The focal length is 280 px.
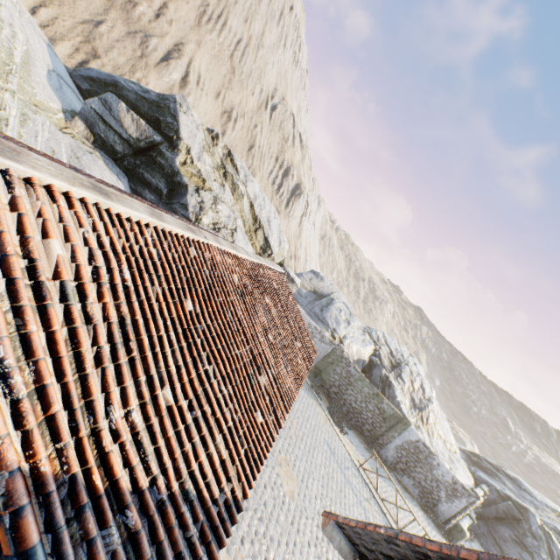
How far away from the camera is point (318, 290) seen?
25547mm

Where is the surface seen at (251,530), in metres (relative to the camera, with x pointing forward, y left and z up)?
(7.20, 0.73, -6.45)

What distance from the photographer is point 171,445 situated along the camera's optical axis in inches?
115

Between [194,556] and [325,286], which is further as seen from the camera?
[325,286]

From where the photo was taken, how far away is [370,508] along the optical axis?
505 inches

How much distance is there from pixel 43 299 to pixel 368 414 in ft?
69.1

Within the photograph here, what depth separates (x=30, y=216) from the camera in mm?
2572

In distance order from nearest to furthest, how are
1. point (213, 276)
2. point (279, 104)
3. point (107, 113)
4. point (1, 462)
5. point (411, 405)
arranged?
point (1, 462) → point (213, 276) → point (107, 113) → point (411, 405) → point (279, 104)

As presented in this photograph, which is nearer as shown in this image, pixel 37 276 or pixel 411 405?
pixel 37 276

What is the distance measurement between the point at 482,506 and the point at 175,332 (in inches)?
1366

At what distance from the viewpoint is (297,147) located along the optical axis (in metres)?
53.8

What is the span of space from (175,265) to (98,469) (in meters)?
2.94

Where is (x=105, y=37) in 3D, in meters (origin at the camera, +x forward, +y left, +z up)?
(25.00, 15.59, 21.68)

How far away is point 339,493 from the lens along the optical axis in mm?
11703

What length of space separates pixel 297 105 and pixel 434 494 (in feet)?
232

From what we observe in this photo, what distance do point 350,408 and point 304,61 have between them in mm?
79853

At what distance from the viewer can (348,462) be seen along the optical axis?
48.2ft

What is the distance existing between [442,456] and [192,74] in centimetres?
4621

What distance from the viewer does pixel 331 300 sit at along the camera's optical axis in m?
24.9

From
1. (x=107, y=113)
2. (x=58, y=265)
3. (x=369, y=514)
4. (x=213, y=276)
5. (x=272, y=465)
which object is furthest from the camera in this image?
(x=107, y=113)

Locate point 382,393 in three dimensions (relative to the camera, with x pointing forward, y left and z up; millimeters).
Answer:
(21703, -7969, -8783)

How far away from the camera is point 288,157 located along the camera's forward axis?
4919cm

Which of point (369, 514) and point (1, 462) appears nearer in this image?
point (1, 462)
